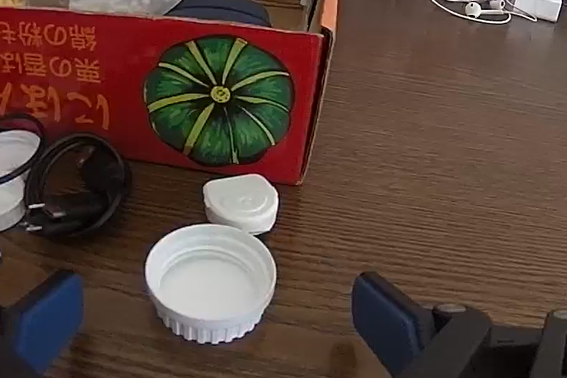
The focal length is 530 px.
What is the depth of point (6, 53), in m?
0.210
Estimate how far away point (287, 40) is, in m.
0.184
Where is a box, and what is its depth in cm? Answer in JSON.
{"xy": [138, 81], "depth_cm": 20.6}
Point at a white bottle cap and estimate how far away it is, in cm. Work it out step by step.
Pixel: (209, 278)
Edge pixels: (147, 284), (274, 284)
Size in pixels = 274 - 147 = 127 px
Physical size ~ 4.0 cm
Depth = focal length * physical size / size in pixels = 530 * 4.0 / 127 = 16.7 cm
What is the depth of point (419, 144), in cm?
25.7
